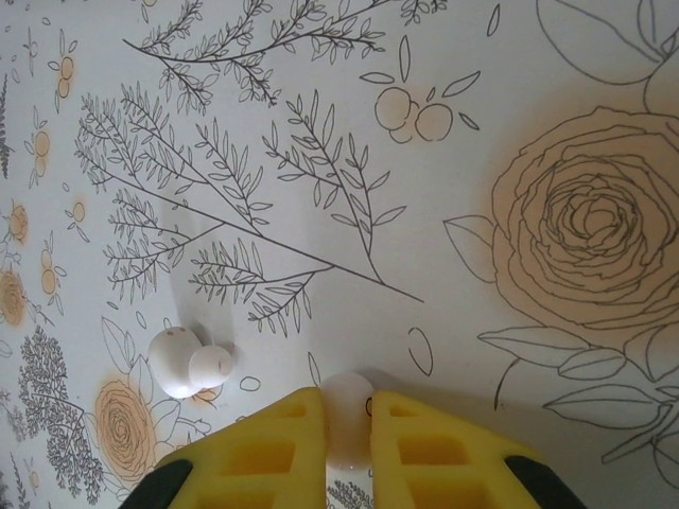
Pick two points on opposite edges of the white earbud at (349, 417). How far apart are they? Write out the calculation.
Physical span ~ 2.1 cm
Endpoints: (345, 372), (354, 468)
Apparent span = sqrt((354 - 345)**2 + (468 - 372)**2) = 96 px
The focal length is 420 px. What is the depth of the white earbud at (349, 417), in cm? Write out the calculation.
Depth = focal length * physical span / apparent span = 420 * 2.1 / 96 = 9.2 cm
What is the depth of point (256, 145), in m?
0.12
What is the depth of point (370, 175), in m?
0.10
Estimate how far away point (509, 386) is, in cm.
8.3
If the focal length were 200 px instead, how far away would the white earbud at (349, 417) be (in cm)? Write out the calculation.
Depth = focal length * physical span / apparent span = 200 * 2.1 / 96 = 4.4 cm
